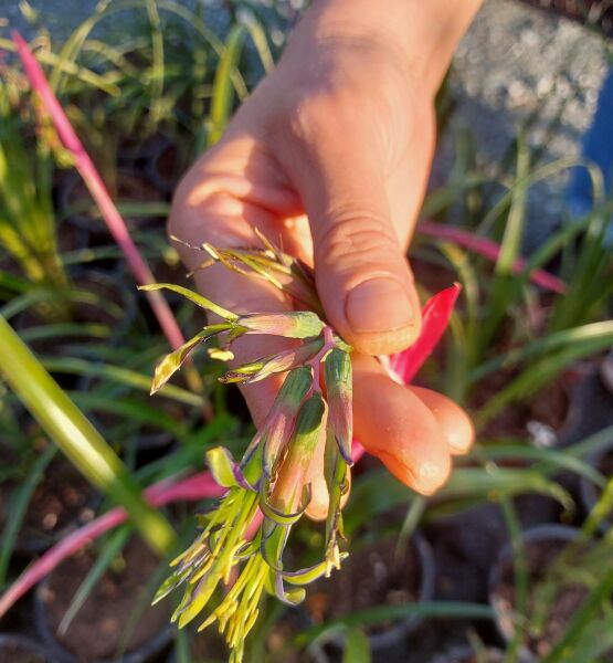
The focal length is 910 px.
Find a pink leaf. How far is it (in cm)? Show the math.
Position in the image: (97, 190)
Edges: (13, 31), (181, 345)
Span in the image = √((181 − 13)² + (345 − 31)²) = 356 px
Physical span ≈ 12.0 cm
Depth = focal length × physical span ÷ span in the image = 910 × 12.0 ÷ 356 = 30.7 cm
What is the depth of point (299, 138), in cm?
28.8
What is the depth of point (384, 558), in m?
0.370
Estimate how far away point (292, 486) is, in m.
0.198
